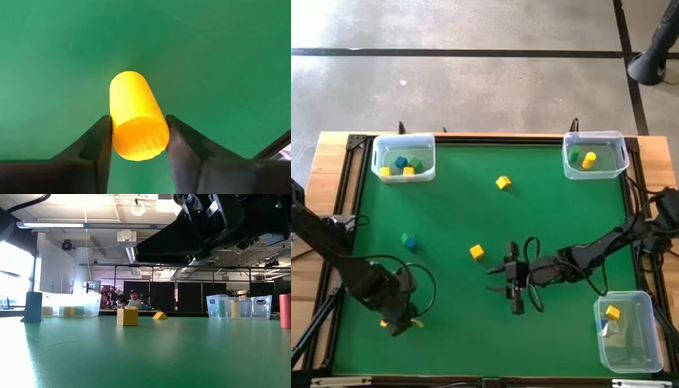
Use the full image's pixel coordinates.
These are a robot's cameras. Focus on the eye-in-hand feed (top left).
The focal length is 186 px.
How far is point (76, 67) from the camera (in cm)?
13.4
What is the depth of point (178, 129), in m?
0.085
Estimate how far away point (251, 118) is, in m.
0.175
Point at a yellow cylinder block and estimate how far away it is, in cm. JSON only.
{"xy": [135, 118], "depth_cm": 9.0}
